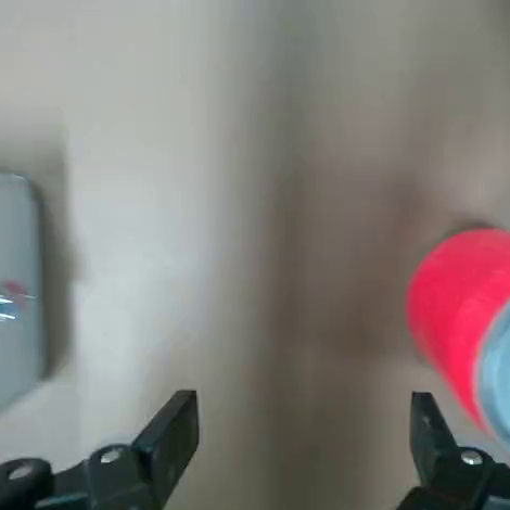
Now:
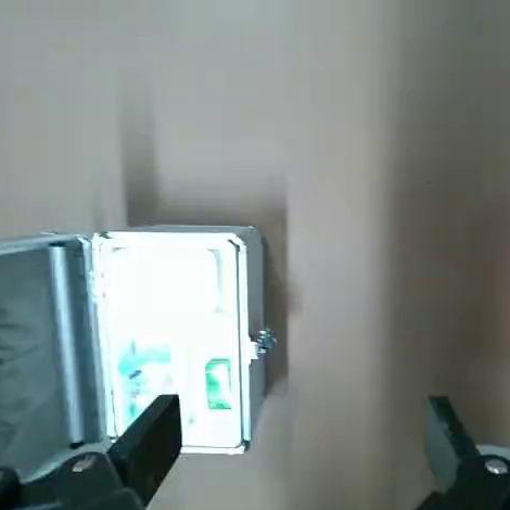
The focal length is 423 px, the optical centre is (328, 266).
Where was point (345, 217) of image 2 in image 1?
[134, 169]
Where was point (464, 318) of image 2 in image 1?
[275, 294]
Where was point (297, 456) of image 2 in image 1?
[87, 447]
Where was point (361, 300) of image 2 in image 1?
[155, 267]
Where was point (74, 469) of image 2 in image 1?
on the gripper
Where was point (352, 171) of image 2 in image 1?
[140, 115]
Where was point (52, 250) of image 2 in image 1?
out of view
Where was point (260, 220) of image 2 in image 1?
[35, 168]
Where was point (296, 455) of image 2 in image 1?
[86, 446]
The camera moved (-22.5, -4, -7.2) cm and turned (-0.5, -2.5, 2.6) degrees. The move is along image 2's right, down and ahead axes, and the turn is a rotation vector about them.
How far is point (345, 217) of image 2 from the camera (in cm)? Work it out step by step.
In image 1: (134, 169)
Lens distortion: small
With the camera's turn undone = (134, 169) rotated by (0.5, 2.5, -2.6) degrees = (151, 175)
Disparity in x = 151 - 345 = -194 px
Pixels from centre = 151 - 328 = -177 px
Depth = (focal length * move right - pixels from centre * move ahead) / disparity = (423 * (-22.5) - (-177) * (-7.2)) / (-194) = (-9517.5 - 1274.4) / (-194) = -10791.9 / (-194) = 55.6 cm
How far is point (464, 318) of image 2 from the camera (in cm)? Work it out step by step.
In image 1: (275, 294)
Lens distortion: small
With the camera's turn undone = (275, 294) rotated by (0.5, 2.5, -2.6) degrees = (295, 292)
Disparity in x = 295 - 464 = -169 px
Pixels from centre = 295 - 328 = -33 px
Depth = (focal length * move right - pixels from centre * move ahead) / disparity = (423 * (-22.5) - (-33) * (-7.2)) / (-169) = (-9517.5 - 237.6) / (-169) = -9755.1 / (-169) = 57.7 cm
